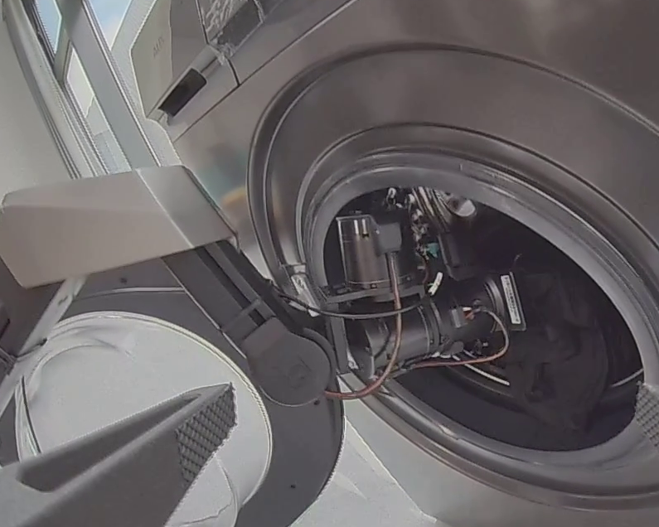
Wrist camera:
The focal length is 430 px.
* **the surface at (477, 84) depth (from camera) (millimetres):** 185
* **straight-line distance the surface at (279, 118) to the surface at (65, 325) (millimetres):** 316
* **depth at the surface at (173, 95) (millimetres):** 398
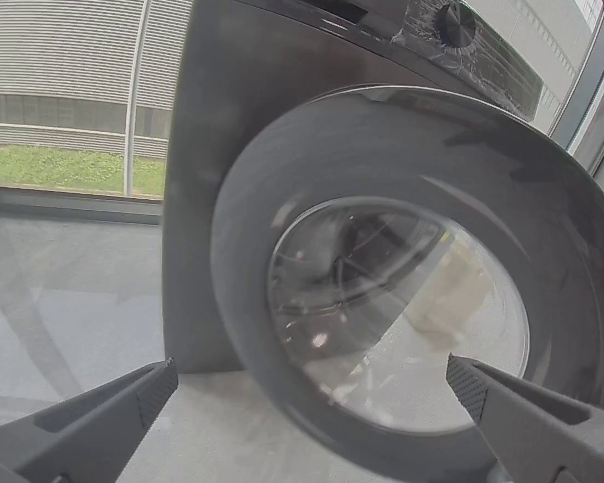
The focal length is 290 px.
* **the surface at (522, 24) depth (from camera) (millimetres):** 857
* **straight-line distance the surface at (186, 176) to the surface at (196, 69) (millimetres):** 122
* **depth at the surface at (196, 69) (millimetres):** 243
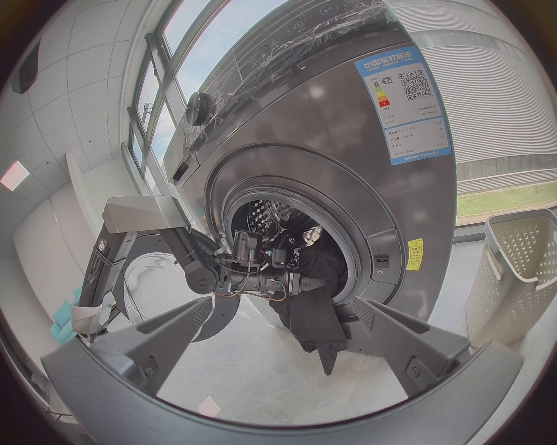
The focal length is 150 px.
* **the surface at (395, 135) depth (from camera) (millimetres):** 108
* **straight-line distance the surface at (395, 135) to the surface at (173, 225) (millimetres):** 309
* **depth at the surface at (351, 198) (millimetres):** 172
